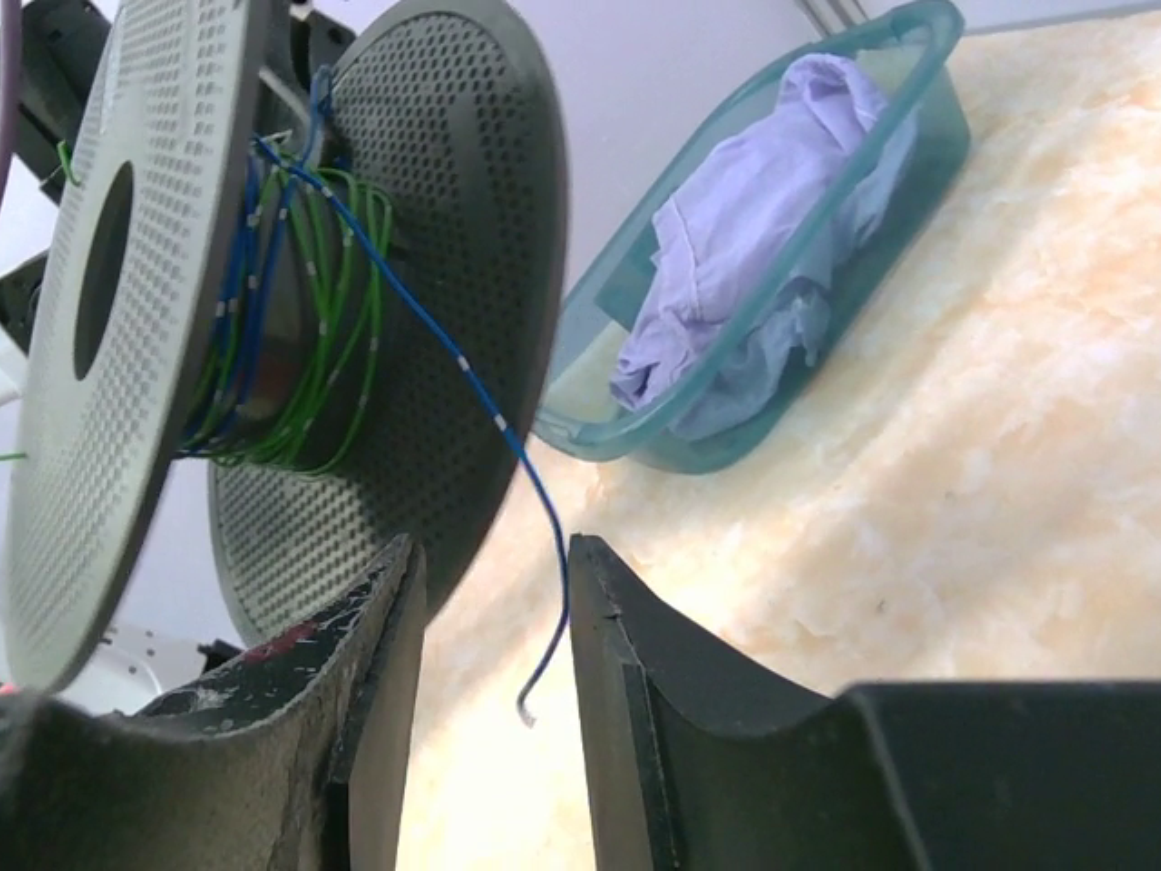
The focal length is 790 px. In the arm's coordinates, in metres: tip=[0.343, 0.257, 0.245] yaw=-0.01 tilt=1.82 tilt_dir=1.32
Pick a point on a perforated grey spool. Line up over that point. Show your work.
Perforated grey spool: pixel (448, 122)
Going straight down, the gripper lands at: (500, 549)
Gap right in the picture ~ 0.033 m (measured in the arm's xy plane; from this camera angle, the point appears left of the landing spot)
Gap up in the picture ~ 0.089 m
Picture right, in the arm's axes = (cos(yaw), sin(yaw)) = (cos(-0.01), sin(-0.01)) = (1.000, -0.010)
Picture up, in the arm's axes = (-sin(yaw), cos(yaw)) = (0.010, 1.000)
Move = gap right * picture right + gap up * picture up = 0.033 * (1.000, -0.010) + 0.089 * (0.010, 1.000) = (0.034, 0.089) m
New position = tip + move = (0.343, 0.257) + (0.034, 0.089) = (0.377, 0.346) m
Distance to move = sqrt(0.034**2 + 0.089**2) = 0.095 m
Lined up before moving (within 0.02 m)? 0.095 >= 0.02, so no
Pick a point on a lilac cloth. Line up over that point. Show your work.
Lilac cloth: pixel (726, 222)
Going straight down, the gripper lands at: (500, 549)
Gap right in the picture ~ 0.075 m
Gap up in the picture ~ 0.404 m
Picture right, in the arm's axes = (cos(yaw), sin(yaw)) = (cos(-0.01), sin(-0.01)) = (1.000, -0.010)
Picture up, in the arm's axes = (-sin(yaw), cos(yaw)) = (0.010, 1.000)
Move = gap right * picture right + gap up * picture up = 0.075 * (1.000, -0.010) + 0.404 * (0.010, 1.000) = (0.079, 0.403) m
New position = tip + move = (0.343, 0.257) + (0.079, 0.403) = (0.422, 0.660) m
Distance to move = sqrt(0.079**2 + 0.403**2) = 0.411 m
Lined up before moving (within 0.02 m)? 0.411 >= 0.02, so no
